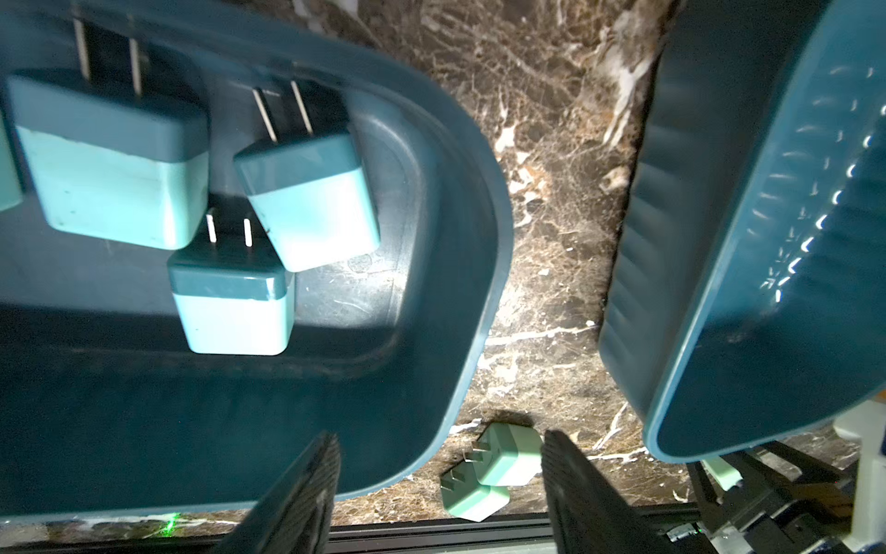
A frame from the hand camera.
* **fingertip plane to the teal bin at pixel <743, 343>:** 12 cm
* **sideways offset of the teal bin at pixel <743, 343> from fingertips:** 23 cm right
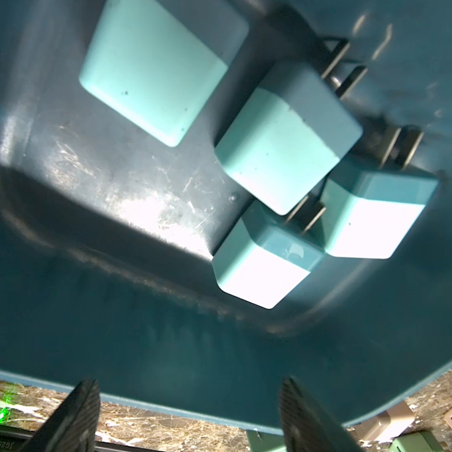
* **fingertip plane to the light blue cube plug at pixel <292, 133>:** 5 cm
* **sideways offset of the teal bin at pixel <20, 232> from fingertips:** 8 cm left
